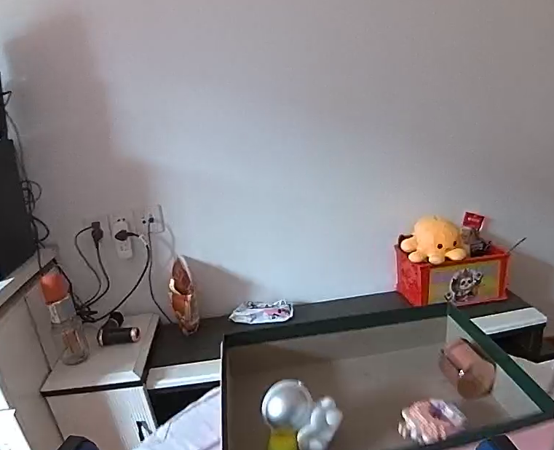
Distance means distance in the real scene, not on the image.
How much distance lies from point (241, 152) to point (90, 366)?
763mm

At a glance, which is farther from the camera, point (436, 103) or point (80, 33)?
point (436, 103)

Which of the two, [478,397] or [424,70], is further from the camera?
[424,70]

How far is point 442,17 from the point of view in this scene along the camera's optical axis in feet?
4.376

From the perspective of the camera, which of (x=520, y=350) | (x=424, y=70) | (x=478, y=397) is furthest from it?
(x=424, y=70)

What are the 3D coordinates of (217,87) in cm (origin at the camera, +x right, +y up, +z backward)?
(-17.8, 42.3, -131.1)

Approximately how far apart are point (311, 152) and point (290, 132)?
89mm

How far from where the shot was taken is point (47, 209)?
1.316 meters

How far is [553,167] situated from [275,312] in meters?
1.183

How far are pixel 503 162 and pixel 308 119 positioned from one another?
28.13 inches

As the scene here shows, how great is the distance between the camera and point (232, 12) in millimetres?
1271

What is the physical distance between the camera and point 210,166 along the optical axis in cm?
135.5

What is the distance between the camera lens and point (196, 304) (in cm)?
136.3

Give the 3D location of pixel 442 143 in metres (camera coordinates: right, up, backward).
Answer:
(0.547, 0.290, -1.419)

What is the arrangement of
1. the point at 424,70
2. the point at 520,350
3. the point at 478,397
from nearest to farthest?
the point at 478,397 → the point at 520,350 → the point at 424,70

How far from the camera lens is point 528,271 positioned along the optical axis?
5.107 ft

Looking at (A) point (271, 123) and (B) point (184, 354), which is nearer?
(B) point (184, 354)

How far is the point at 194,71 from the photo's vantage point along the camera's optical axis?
1.294 m

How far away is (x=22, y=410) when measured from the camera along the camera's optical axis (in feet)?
3.002

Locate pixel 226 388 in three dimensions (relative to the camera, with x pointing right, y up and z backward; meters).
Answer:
(-0.050, -0.158, -0.414)

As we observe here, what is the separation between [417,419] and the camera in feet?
1.166

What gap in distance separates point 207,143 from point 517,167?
3.543 ft

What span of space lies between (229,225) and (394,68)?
73.1 centimetres
